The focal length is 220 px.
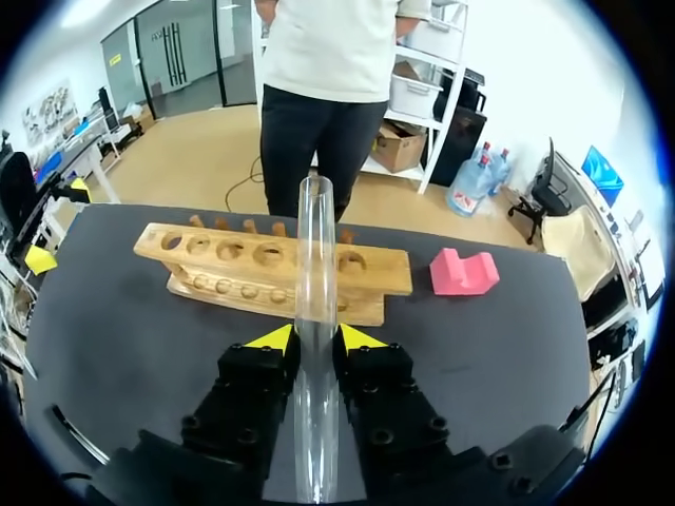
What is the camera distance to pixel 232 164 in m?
1.665

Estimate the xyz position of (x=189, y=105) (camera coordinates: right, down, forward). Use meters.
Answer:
(-2.130, -2.226, 2.542)

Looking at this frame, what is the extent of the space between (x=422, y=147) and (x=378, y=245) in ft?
4.561

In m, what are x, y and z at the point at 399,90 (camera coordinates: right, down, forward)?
(0.413, -0.852, 0.949)

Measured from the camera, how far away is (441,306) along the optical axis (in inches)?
8.91

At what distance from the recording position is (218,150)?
1813 mm

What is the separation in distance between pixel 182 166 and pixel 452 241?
7.073 feet

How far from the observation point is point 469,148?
4.216 feet

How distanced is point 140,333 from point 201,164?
1.905m

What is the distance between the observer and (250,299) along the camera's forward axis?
0.681 feet

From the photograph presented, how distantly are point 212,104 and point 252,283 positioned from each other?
3610mm

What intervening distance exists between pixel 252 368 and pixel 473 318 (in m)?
0.257

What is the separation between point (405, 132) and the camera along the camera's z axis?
4.119 feet

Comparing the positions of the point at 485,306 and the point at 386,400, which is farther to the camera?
the point at 485,306

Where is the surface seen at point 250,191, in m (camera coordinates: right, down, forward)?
(-0.508, -0.380, 1.465)

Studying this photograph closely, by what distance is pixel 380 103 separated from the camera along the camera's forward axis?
50.7 cm

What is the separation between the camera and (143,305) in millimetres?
200

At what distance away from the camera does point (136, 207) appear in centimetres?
29.9

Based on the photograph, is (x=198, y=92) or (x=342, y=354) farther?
(x=198, y=92)

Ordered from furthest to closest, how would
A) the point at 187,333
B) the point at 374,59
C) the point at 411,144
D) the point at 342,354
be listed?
the point at 411,144
the point at 374,59
the point at 187,333
the point at 342,354

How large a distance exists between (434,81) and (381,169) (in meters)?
0.854

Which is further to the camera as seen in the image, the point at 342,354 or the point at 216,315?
the point at 216,315

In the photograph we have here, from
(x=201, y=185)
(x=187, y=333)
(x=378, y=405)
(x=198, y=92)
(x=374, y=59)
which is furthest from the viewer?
(x=198, y=92)
